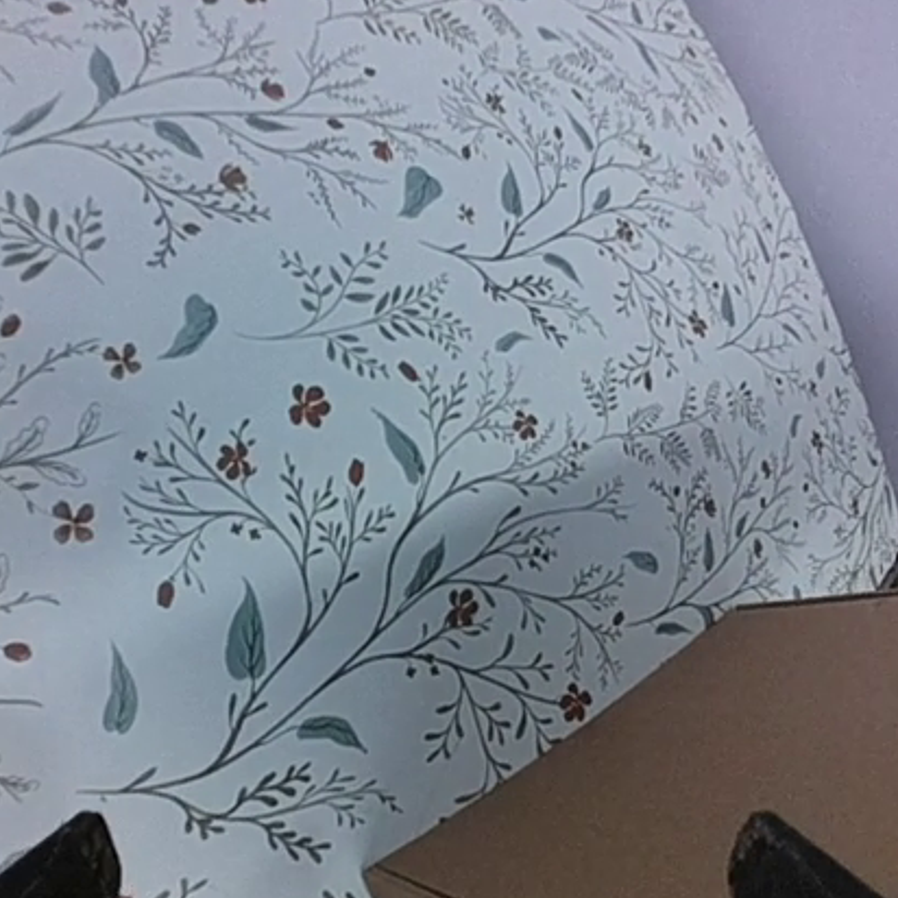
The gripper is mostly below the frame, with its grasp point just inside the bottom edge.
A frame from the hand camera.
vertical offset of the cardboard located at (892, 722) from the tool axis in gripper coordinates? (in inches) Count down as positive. 2.9
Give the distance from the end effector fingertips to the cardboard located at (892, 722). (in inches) 7.8
